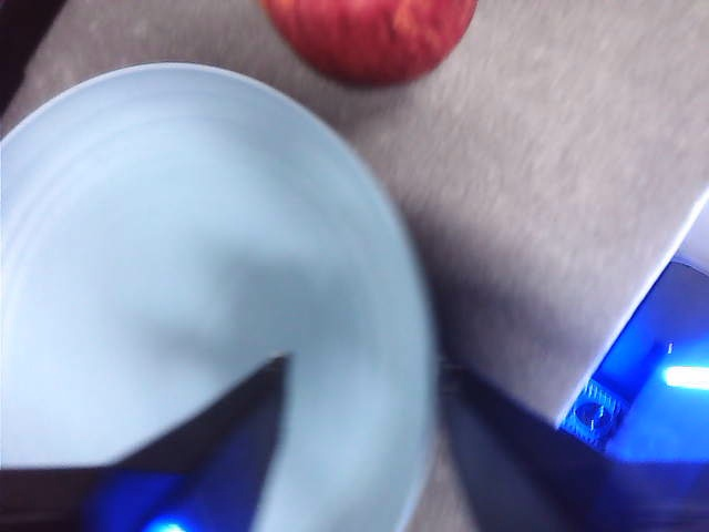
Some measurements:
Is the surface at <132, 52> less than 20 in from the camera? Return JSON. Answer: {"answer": true}
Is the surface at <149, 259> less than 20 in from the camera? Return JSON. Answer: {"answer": true}
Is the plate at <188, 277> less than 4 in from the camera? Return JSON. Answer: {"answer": false}
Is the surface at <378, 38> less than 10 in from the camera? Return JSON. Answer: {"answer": true}
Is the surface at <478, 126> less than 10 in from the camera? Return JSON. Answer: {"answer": true}
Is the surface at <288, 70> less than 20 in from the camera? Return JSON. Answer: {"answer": true}
